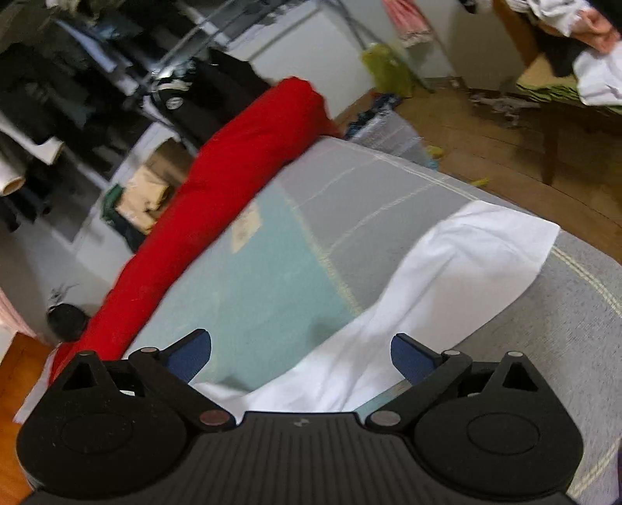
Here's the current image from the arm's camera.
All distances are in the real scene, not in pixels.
Pixel (142, 281) and pixel (377, 321) are 61.2 centimetres apart.
In the comparison between pixel (341, 23) and pixel (120, 318), the closer to the camera is pixel (120, 318).
In camera coordinates, pixel (145, 208) has a depth of 160.1 centimetres.
